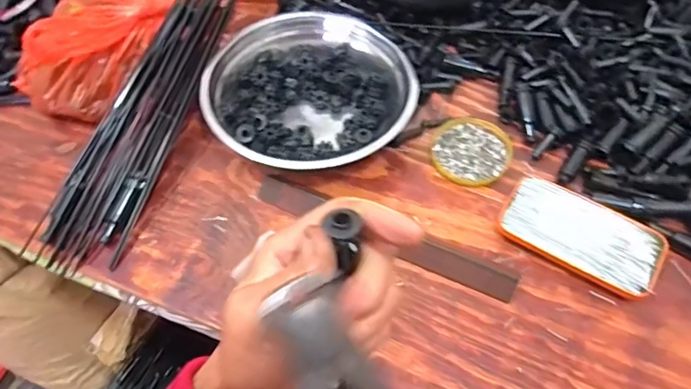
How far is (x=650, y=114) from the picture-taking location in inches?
21.77

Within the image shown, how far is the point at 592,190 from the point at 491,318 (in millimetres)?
177

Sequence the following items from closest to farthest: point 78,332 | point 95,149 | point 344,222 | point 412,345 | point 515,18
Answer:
point 344,222 → point 412,345 → point 95,149 → point 515,18 → point 78,332

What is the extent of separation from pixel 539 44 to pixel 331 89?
25.3 centimetres

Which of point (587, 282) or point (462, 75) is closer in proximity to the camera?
point (587, 282)

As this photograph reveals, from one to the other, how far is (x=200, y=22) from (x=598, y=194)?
467 mm

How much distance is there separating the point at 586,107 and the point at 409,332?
1.056ft

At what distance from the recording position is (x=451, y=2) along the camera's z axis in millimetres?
656

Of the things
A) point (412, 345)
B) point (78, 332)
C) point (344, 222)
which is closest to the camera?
point (344, 222)

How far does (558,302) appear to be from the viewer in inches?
19.03

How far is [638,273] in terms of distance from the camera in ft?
1.560

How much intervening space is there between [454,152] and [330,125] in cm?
14.3

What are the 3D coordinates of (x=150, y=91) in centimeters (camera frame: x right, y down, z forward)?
(-21.1, -11.1, 56.6)

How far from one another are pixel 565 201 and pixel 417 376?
0.229m

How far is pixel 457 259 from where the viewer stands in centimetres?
51.1

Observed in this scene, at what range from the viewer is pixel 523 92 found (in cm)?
59.4

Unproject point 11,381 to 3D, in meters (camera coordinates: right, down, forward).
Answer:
(-0.757, 0.424, 1.181)

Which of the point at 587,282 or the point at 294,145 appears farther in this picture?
the point at 294,145

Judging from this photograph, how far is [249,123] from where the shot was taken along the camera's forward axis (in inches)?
22.31

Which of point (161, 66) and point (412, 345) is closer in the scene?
point (412, 345)

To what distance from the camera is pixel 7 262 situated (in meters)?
0.872

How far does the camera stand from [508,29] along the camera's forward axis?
0.636m

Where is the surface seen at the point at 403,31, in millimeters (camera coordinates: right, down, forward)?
(73, -206, 661)
